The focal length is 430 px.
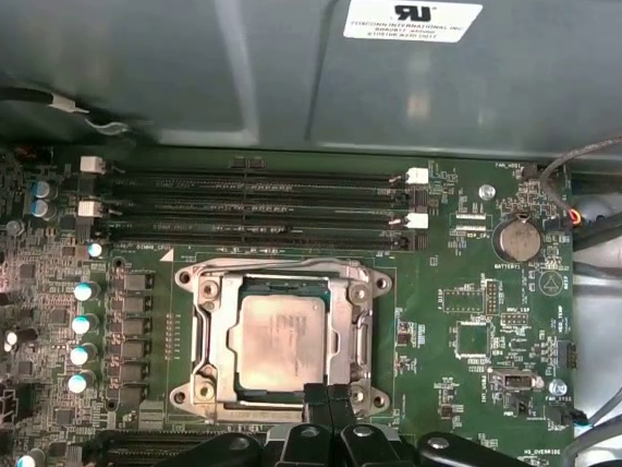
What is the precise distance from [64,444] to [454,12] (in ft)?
0.750

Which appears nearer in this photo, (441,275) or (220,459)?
(220,459)

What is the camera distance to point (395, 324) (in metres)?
0.208

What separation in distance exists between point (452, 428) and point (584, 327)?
9.1cm

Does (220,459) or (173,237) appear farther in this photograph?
(173,237)

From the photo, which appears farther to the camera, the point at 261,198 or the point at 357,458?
the point at 261,198

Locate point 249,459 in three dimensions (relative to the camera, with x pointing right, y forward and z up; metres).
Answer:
(-0.014, 0.101, -0.053)

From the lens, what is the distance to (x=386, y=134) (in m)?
0.192

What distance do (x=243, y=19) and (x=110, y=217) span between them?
0.127 meters

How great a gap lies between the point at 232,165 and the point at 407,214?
0.086m

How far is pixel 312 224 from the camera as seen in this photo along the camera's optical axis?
208 mm

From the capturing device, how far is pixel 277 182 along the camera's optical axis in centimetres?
20.8

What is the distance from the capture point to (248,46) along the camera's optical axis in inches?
4.61

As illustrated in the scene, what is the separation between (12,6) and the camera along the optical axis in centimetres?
10.6

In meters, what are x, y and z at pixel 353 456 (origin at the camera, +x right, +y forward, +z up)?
(0.010, 0.100, -0.052)

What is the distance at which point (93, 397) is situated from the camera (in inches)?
7.73

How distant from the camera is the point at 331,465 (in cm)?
10.1

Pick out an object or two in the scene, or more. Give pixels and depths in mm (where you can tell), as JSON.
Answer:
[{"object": "thin wire lever", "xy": [283, 263]}, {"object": "silver cpu cover", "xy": [218, 335], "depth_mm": 196}, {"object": "coin battery", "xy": [517, 238], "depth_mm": 209}, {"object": "case wall", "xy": [280, 58], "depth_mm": 123}]
